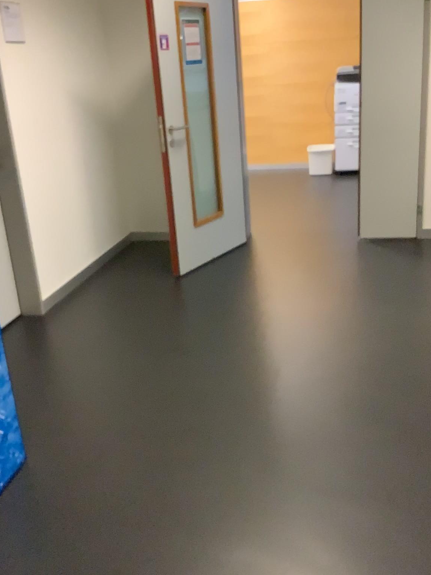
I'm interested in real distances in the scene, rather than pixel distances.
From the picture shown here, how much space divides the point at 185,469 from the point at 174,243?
216 centimetres

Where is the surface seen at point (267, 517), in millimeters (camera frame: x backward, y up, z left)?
(-1967, -729, -166)

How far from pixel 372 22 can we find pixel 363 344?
248 centimetres

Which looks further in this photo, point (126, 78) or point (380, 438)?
point (126, 78)

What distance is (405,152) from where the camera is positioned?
4.48 metres

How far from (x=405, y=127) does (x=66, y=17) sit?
253 cm

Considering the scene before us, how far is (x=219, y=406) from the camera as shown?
8.57 feet

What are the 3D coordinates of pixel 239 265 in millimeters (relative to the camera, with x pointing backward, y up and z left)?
(-4350, 157, -172)

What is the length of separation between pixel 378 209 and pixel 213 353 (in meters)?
2.21

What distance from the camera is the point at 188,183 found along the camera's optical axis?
4.24m

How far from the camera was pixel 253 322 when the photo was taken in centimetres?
341

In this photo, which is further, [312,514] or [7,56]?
[7,56]

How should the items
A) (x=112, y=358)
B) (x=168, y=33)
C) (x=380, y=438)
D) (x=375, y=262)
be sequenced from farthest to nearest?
(x=375, y=262), (x=168, y=33), (x=112, y=358), (x=380, y=438)

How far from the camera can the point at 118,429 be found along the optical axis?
2.51 meters

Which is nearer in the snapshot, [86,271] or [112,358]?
[112,358]

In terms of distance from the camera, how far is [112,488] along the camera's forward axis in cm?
216

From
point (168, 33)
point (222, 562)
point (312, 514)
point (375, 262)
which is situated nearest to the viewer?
point (222, 562)

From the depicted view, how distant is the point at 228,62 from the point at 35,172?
168cm

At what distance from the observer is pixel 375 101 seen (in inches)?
173

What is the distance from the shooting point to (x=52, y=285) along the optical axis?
389cm

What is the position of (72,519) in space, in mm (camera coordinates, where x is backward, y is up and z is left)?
(-2033, -757, 465)

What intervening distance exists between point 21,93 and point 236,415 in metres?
2.23

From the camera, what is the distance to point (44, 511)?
82.0 inches
